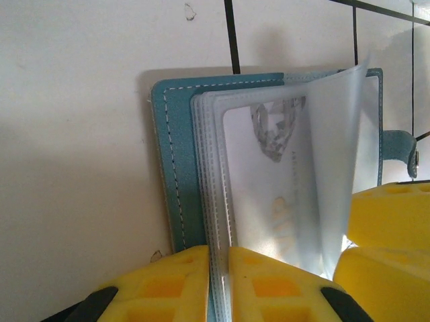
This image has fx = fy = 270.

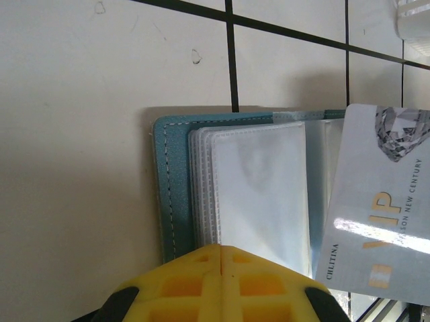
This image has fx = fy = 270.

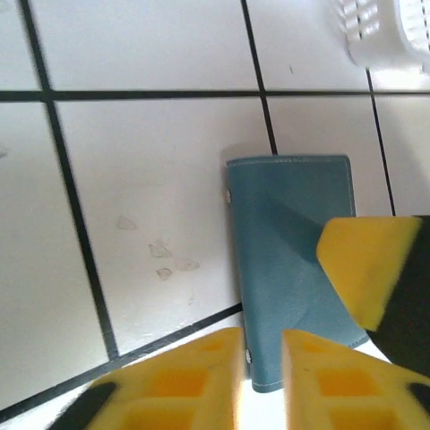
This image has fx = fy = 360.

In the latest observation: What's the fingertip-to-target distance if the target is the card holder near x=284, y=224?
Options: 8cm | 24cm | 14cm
8cm
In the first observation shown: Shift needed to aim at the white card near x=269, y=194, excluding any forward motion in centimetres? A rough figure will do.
right by 2cm, up by 2cm
